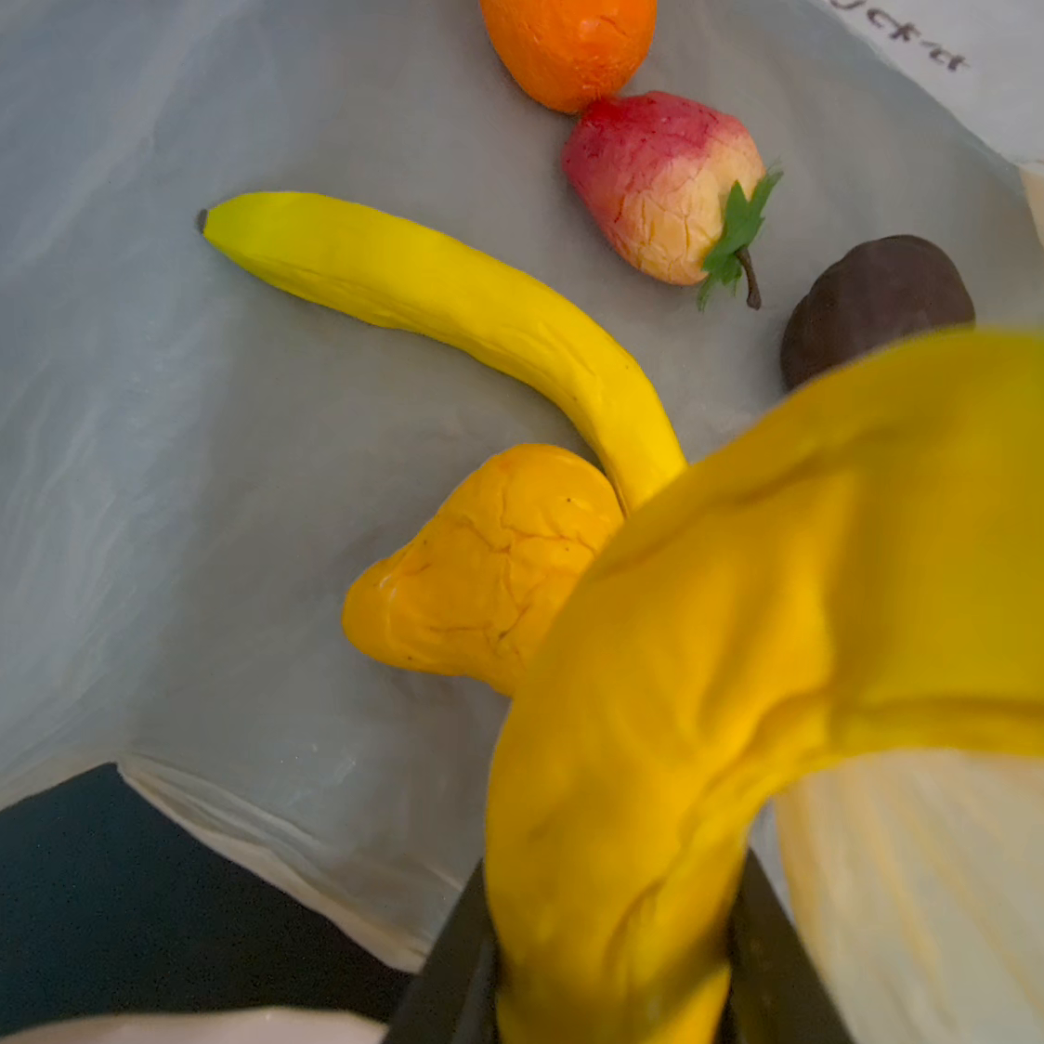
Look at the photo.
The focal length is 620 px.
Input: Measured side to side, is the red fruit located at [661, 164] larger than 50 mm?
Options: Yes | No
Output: Yes
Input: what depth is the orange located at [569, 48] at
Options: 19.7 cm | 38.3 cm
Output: 19.7 cm
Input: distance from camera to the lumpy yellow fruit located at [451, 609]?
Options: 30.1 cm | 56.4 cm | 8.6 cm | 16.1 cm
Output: 16.1 cm
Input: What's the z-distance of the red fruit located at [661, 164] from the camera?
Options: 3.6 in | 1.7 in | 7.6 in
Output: 7.6 in
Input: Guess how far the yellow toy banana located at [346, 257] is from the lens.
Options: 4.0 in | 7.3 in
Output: 7.3 in
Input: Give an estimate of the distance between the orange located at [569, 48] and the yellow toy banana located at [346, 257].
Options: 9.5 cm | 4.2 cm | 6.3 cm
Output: 9.5 cm
